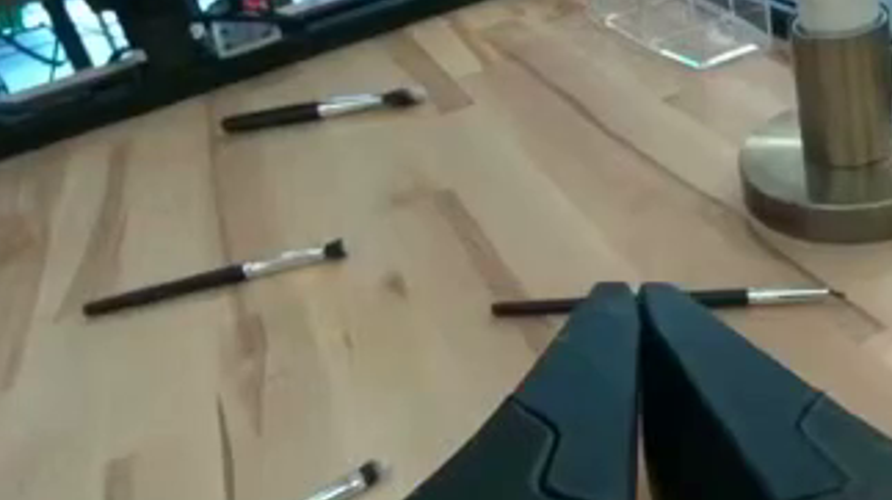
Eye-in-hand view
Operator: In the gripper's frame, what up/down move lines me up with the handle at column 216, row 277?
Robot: down by 14.5 centimeters
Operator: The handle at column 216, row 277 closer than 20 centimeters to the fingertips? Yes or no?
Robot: no
